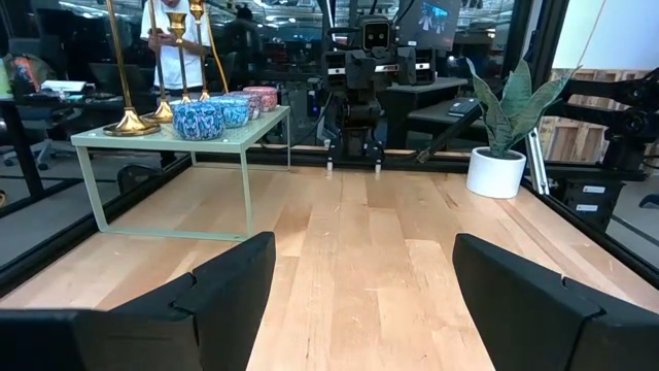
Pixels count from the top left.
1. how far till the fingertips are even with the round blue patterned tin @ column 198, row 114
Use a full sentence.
The round blue patterned tin @ column 198, row 114 lies ahead of the gripper tips, along the gripper axis, by 31 cm.
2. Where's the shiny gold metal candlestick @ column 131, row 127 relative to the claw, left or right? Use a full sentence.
From the hand's current position, the shiny gold metal candlestick @ column 131, row 127 is to the left.
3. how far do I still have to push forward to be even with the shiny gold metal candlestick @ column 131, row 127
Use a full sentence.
Moving straight along its axis, the tool tip reaches the level of the shiny gold metal candlestick @ column 131, row 127 after 33 cm.
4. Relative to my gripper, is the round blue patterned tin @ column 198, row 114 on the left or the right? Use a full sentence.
From the hand's current position, the round blue patterned tin @ column 198, row 114 is to the left.
